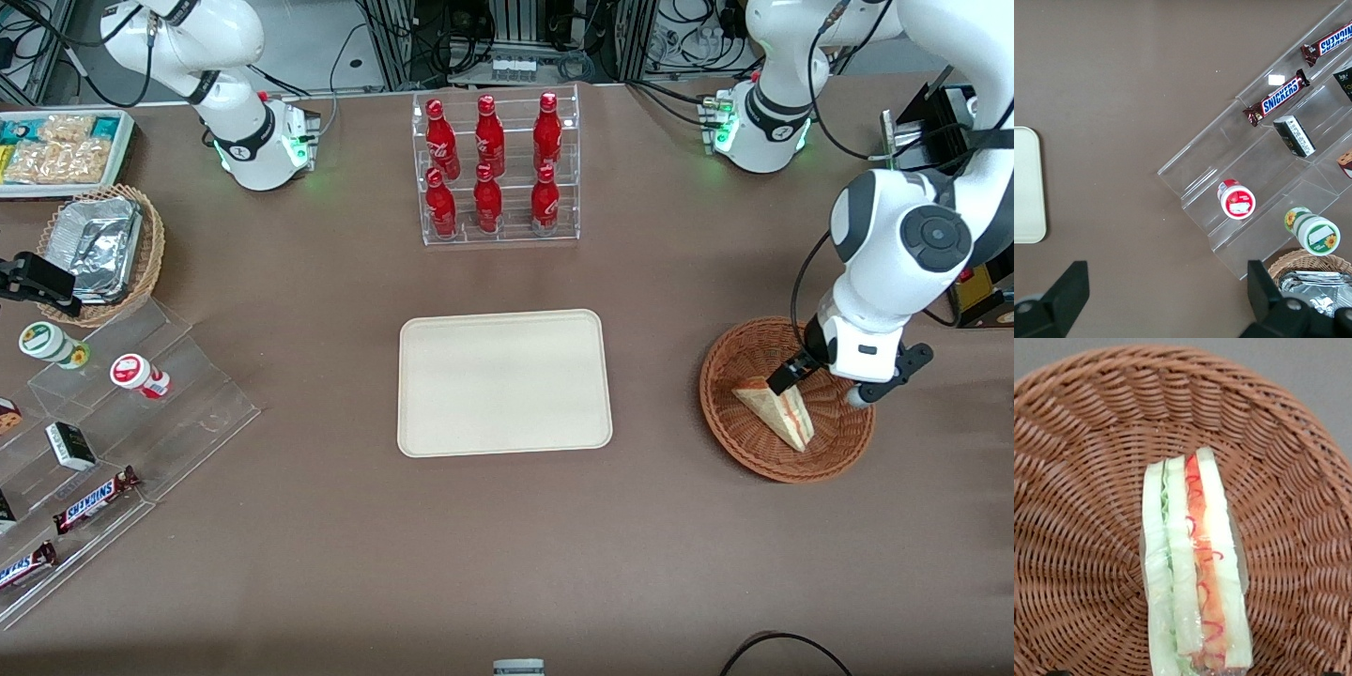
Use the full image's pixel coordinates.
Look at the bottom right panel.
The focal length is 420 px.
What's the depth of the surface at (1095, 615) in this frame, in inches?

Roughly 12.3 in from the viewpoint.

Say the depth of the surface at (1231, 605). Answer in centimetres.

Estimated at 20.2 cm.

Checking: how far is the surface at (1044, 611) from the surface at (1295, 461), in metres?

It comes to 0.207 m.

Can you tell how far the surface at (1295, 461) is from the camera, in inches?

10.8 in, roughly.

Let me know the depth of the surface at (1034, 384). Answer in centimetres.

Its depth is about 27.1 cm.

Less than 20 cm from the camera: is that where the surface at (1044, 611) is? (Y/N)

N

